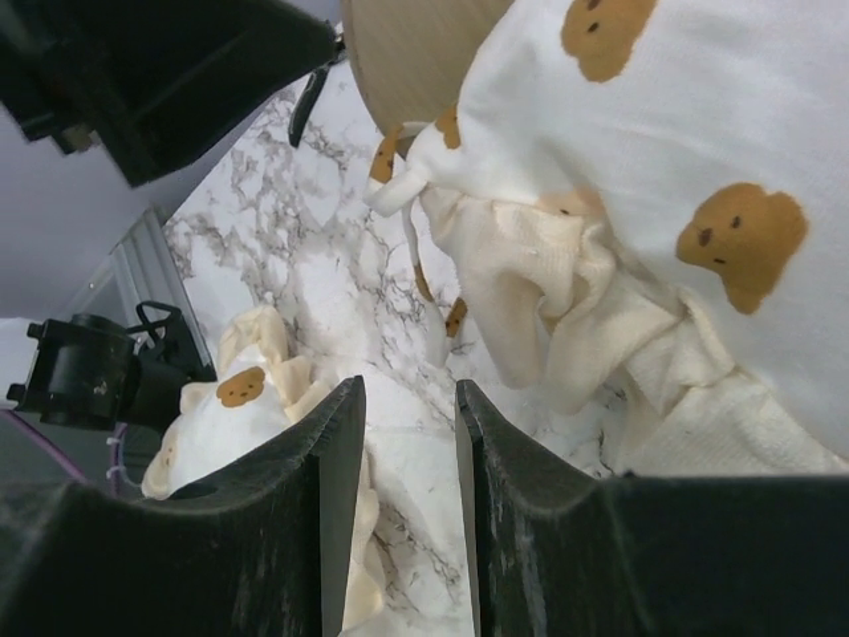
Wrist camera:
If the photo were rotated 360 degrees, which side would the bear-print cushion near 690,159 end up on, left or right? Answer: Right
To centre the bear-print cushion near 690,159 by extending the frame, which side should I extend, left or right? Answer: Right
